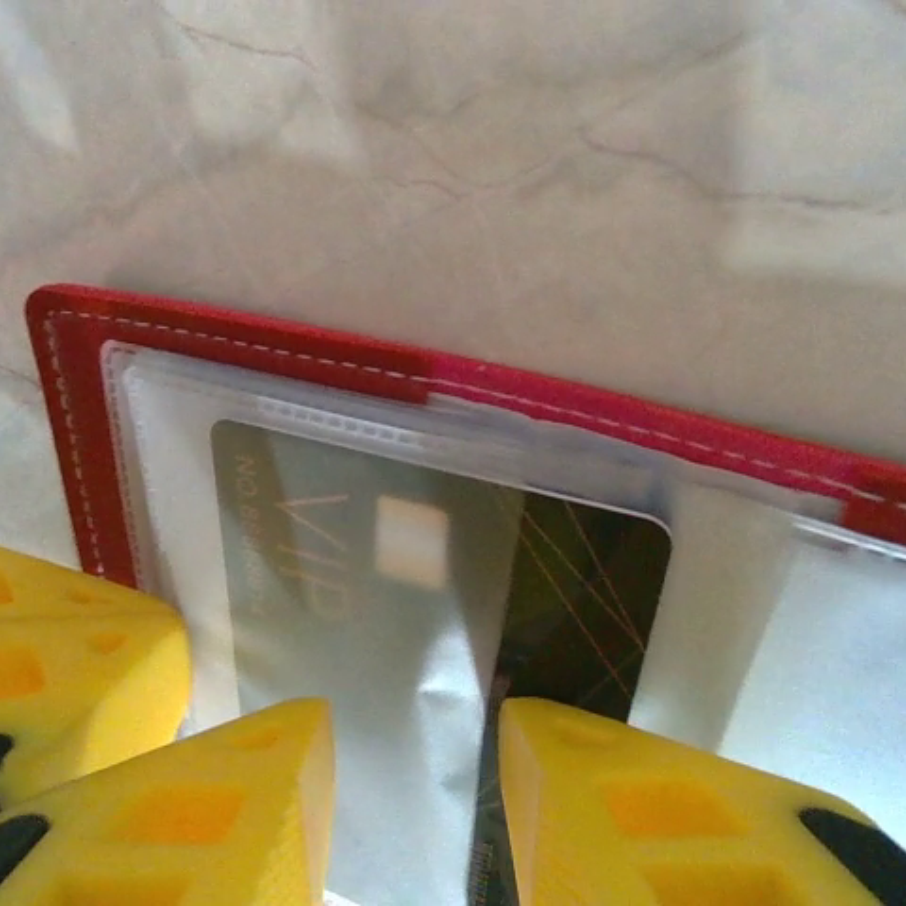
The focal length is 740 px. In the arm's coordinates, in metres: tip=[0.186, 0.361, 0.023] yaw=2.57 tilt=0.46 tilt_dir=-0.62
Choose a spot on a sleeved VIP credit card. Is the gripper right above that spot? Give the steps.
Sleeved VIP credit card: at (380, 548)
Spot straight below the gripper: (443, 695)
Offset right in the image ≈ -0.009 m
Offset up in the image ≈ 0.021 m
Image right, in the arm's axes = (cos(yaw), sin(yaw)) = (cos(2.57), sin(2.57)) = (-0.841, 0.541)
Image up, in the arm's axes = (-sin(yaw), cos(yaw)) = (-0.541, -0.841)
Move = offset right · image right + offset up · image up = -0.009 · (-0.841, 0.541) + 0.021 · (-0.541, -0.841) = (-0.004, -0.023) m
Target = tip + move = (0.186, 0.361) + (-0.004, -0.023) = (0.182, 0.338) m
Length of the move = √((-0.004)² + (-0.023)²) = 0.023 m
Lined up (within 0.02 m)? 0.023 ≥ 0.02, so no
